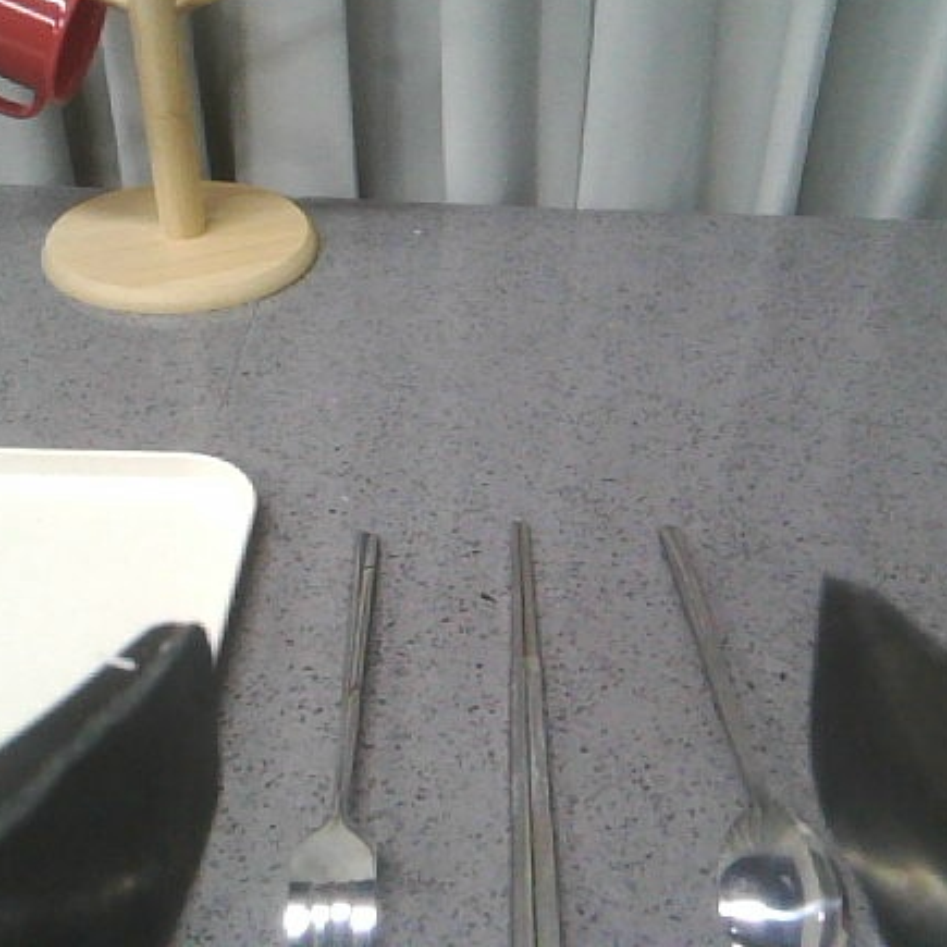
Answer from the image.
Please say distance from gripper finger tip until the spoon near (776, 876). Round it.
9 inches, roughly.
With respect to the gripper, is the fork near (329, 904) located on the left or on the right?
For the fork near (329, 904), it's left.
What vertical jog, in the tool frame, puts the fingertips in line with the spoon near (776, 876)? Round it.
Go 7 inches down.
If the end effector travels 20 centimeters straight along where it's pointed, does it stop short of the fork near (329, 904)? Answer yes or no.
no
